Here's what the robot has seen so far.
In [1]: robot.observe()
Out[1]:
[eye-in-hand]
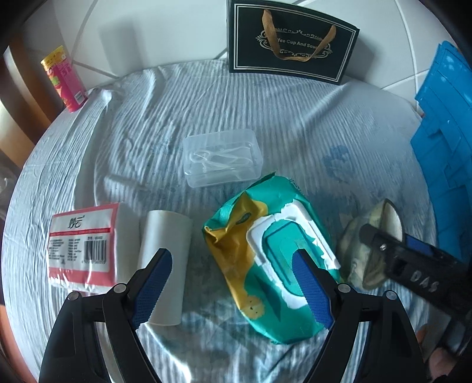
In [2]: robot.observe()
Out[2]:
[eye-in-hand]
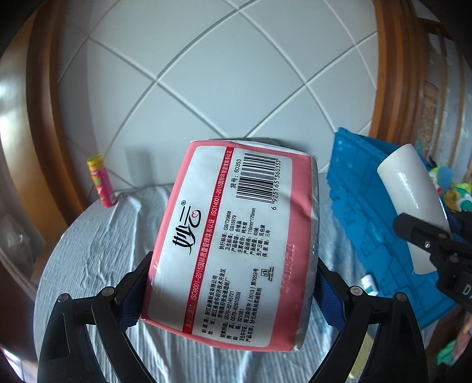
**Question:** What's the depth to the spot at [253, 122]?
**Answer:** Roughly 68.2 centimetres

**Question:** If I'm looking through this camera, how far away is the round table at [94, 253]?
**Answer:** Roughly 42.5 centimetres

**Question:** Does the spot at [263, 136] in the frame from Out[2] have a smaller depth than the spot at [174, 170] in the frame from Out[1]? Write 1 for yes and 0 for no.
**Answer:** 0

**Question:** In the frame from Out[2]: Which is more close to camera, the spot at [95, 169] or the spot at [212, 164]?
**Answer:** The spot at [212, 164]

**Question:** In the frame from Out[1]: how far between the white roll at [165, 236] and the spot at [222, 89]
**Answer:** Roughly 28.5 centimetres

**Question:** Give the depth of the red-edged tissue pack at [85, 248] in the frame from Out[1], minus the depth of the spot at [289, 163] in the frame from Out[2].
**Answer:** 2.3 centimetres

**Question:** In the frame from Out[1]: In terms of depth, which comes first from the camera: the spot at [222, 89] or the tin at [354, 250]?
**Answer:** The tin at [354, 250]

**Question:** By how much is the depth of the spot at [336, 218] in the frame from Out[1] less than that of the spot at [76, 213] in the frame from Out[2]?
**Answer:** 41.8 centimetres

